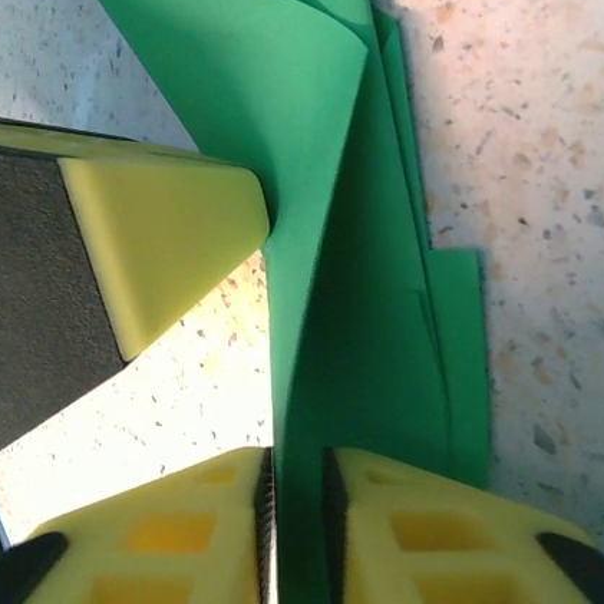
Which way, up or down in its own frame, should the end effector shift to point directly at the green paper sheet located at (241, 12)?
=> Up
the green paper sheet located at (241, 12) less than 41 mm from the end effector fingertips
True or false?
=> False
